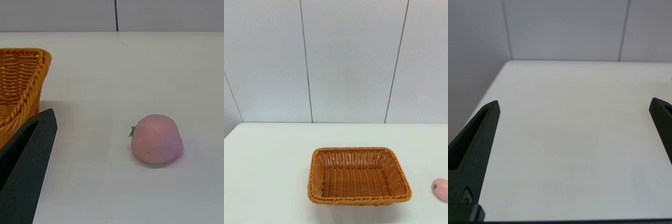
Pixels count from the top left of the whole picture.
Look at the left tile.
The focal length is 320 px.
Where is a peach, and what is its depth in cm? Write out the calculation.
Position in the image: (157, 139)
Opposite edges: (145, 117), (165, 165)
Size in the image = √((165 − 145)² + (165 − 117)²) = 52 px
Physical size ≈ 6.2 cm
Distance from the camera = focal length × physical size ÷ size in the image = 320 × 6.2 ÷ 52 = 38.2 cm
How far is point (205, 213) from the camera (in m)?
0.329
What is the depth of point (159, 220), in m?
0.323
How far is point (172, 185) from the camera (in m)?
0.358
